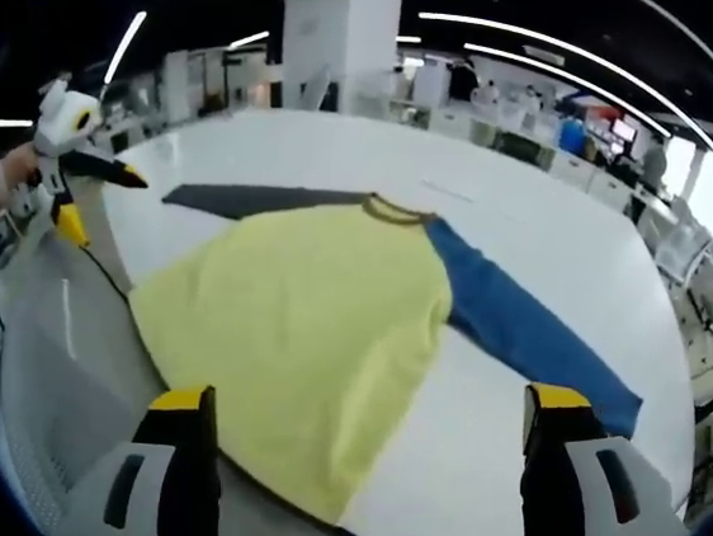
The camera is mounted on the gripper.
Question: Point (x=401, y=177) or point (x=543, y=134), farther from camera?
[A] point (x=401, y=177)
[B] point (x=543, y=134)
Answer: B

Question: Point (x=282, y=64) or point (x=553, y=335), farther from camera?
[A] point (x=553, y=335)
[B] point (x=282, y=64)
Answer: B

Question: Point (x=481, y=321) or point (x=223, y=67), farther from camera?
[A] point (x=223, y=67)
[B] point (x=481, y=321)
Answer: A

